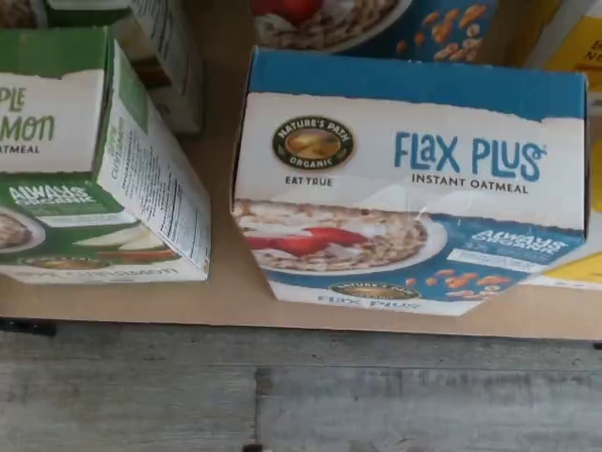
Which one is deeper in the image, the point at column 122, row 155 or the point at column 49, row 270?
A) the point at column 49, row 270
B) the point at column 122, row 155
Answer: A
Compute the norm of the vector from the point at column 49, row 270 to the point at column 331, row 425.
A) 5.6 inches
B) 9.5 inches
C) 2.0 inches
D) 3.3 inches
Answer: B
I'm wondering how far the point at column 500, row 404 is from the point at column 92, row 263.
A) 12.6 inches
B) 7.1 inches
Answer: A
